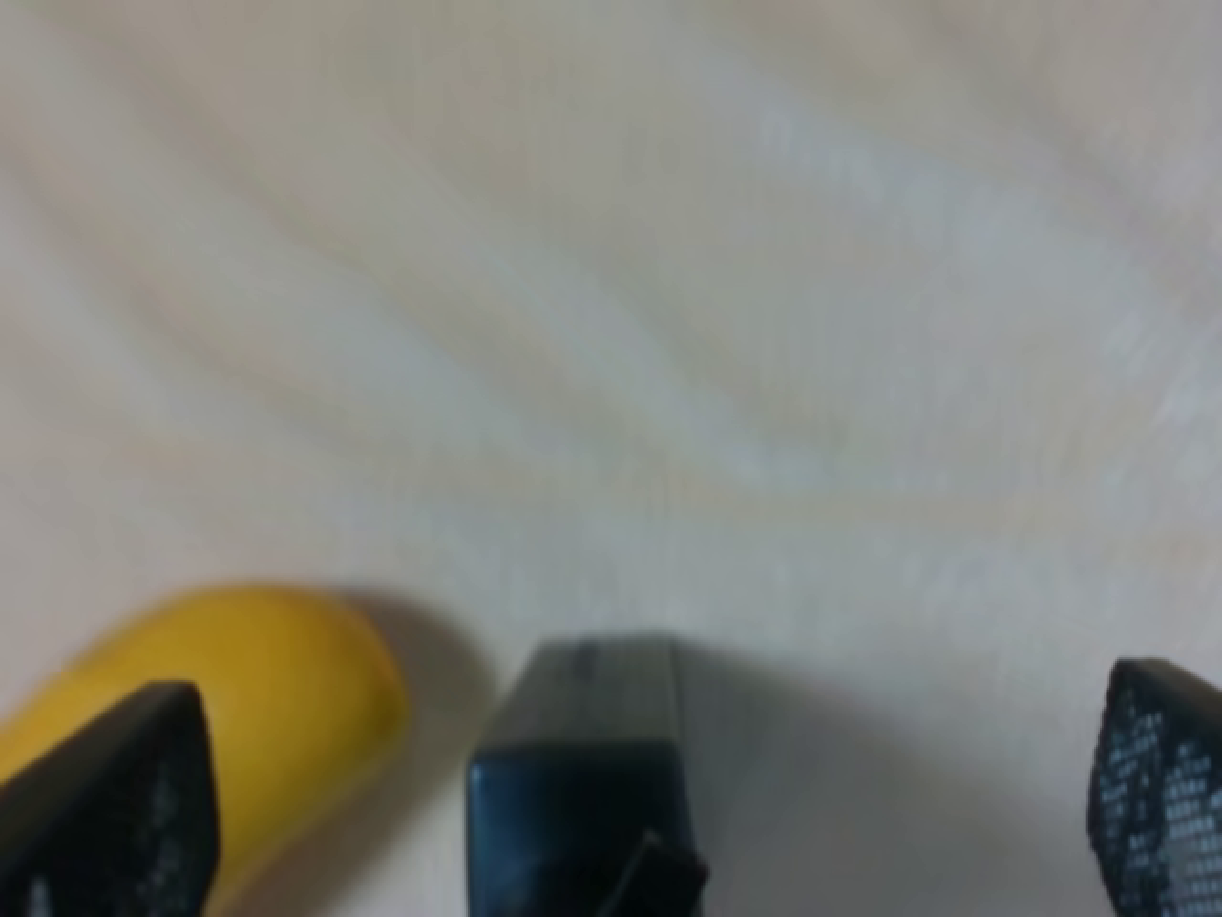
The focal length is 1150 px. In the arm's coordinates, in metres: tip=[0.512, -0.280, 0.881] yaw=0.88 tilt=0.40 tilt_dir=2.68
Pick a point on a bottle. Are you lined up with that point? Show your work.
Bottle: pixel (579, 763)
Spot straight below the gripper: (689, 591)
Gap right in the image ~ -0.012 m
Gap up in the image ~ -0.010 m
Image right, in the arm's axes = (cos(yaw), sin(yaw)) = (cos(0.88), sin(0.88)) = (0.637, 0.771)
Image up, in the arm's axes = (-sin(yaw), cos(yaw)) = (-0.771, 0.637)
Move = gap right * image right + gap up * image up = -0.012 * (0.637, 0.771) + (-0.010) * (-0.771, 0.637) = (0.000, -0.016) m
Target = tip + move = (0.512, -0.280) + (0.000, -0.016) = (0.512, -0.296) m
Distance to move = sqrt(0.000**2 + (-0.016)**2) = 0.016 m
Lined up (within 0.02 m)? 0.016 < 0.02, so yes
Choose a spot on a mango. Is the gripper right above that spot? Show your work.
Mango: pixel (251, 707)
Spot straight below the gripper: (689, 591)
Gap right in the image ~ -0.089 m
Gap up in the image ~ -0.019 m
Image right, in the arm's axes = (cos(yaw), sin(yaw)) = (cos(0.88), sin(0.88)) = (0.637, 0.771)
Image up, in the arm's axes = (-sin(yaw), cos(yaw)) = (-0.771, 0.637)
Move = gap right * image right + gap up * image up = -0.089 * (0.637, 0.771) + (-0.019) * (-0.771, 0.637) = (-0.042, -0.081) m
Target = tip + move = (0.512, -0.280) + (-0.042, -0.081) = (0.470, -0.361) m
Distance to move = sqrt((-0.042)**2 + (-0.081)**2) = 0.091 m
Lined up (within 0.02 m)? 0.091 >= 0.02, so no
